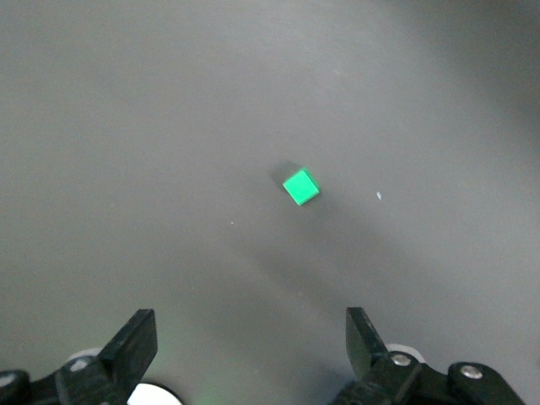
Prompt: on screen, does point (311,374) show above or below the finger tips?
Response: Below

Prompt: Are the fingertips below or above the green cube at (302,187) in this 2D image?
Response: Below

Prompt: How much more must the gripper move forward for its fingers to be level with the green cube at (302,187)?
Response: 30.7cm

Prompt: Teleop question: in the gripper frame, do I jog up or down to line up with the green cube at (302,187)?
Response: Up

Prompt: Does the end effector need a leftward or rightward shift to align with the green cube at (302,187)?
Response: Right

